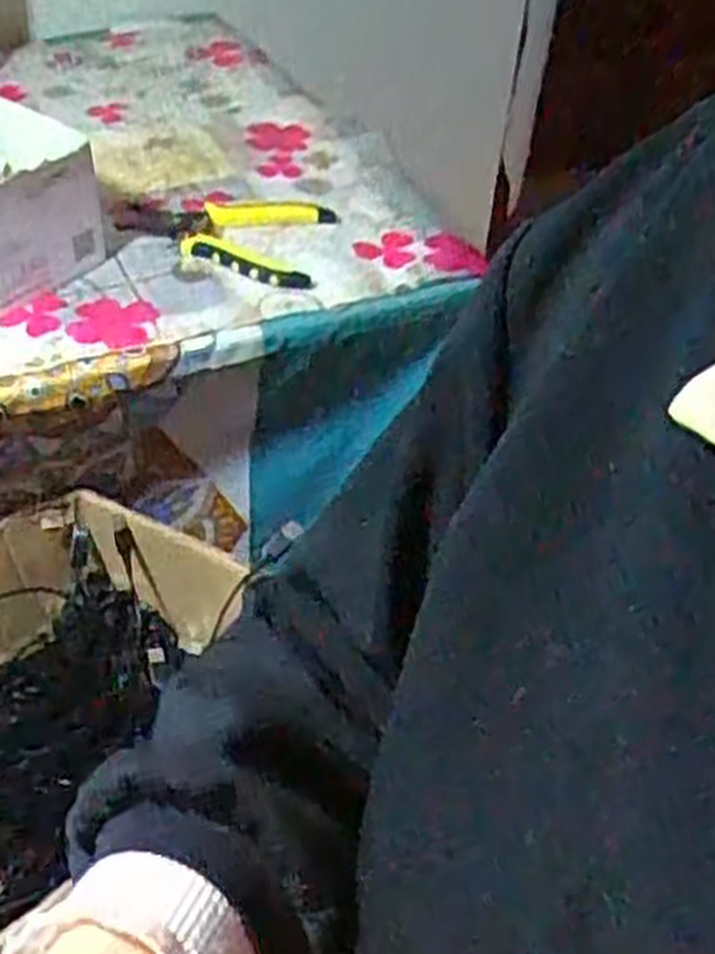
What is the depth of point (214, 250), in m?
0.795
